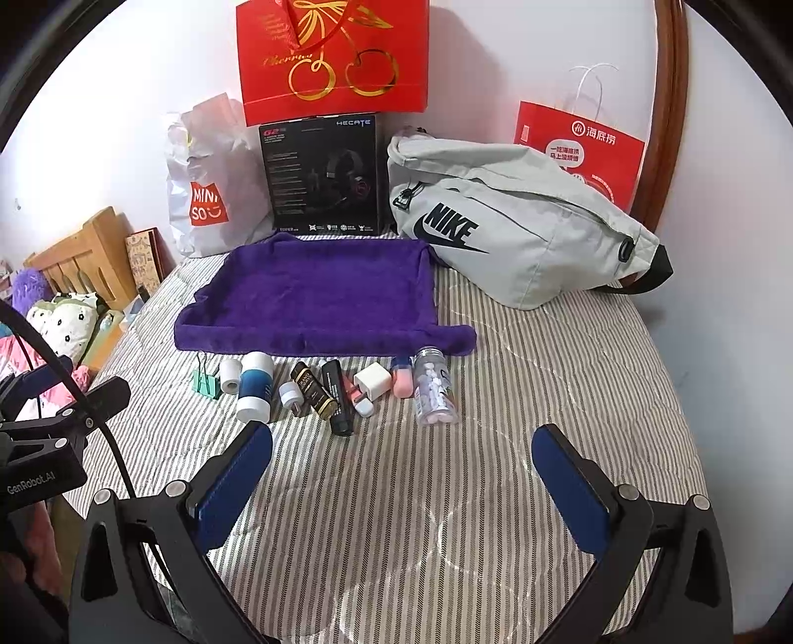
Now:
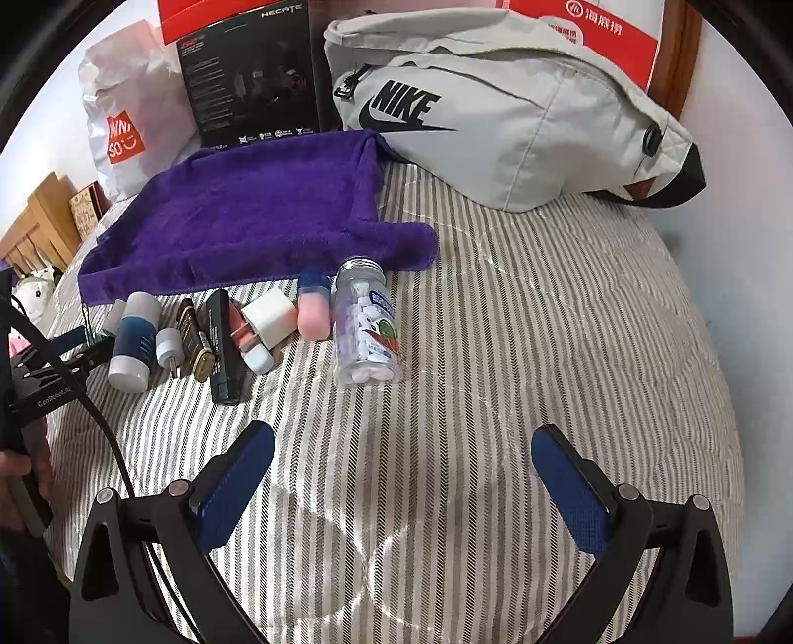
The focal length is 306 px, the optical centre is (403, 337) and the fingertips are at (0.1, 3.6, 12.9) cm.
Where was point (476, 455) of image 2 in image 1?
[501, 466]
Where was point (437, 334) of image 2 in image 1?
[476, 395]
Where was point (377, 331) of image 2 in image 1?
[446, 393]
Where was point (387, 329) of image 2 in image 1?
[450, 392]
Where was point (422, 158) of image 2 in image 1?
[461, 268]
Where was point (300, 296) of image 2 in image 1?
[395, 371]
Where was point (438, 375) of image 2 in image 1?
[477, 420]
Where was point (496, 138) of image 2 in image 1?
[515, 261]
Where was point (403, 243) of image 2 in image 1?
[456, 339]
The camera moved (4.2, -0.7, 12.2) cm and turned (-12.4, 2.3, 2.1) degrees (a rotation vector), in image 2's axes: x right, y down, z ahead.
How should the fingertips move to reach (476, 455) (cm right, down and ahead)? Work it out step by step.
Same point in image 1: (501, 466)
Lens distortion: too large to triangulate
Depth by eye ~ 15.4 cm
Right of the camera ~ 4.0 cm
Down from the camera ~ 6.4 cm
Offset = (right, down, depth) - fingertips = (4.0, 6.4, 15.4) - (0.1, 3.6, 12.9) = (3.9, 2.8, 2.5) cm
Between the fingers? no
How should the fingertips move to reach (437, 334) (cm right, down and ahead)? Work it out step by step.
Same point in image 1: (476, 395)
Lens distortion: too large to triangulate
Depth by eye ~ 19.5 cm
Right of the camera = (x - centre x) * depth / focal length = (437 - 403) * 19.5 / 306 = 2.2 cm
Down from the camera = (y - centre y) * depth / focal length = (334 - 337) * 19.5 / 306 = -0.2 cm
Offset = (right, down, depth) - fingertips = (2.2, -0.2, 19.5) - (0.1, 3.6, 12.9) = (2.1, -3.8, 6.6) cm
Between the fingers? no
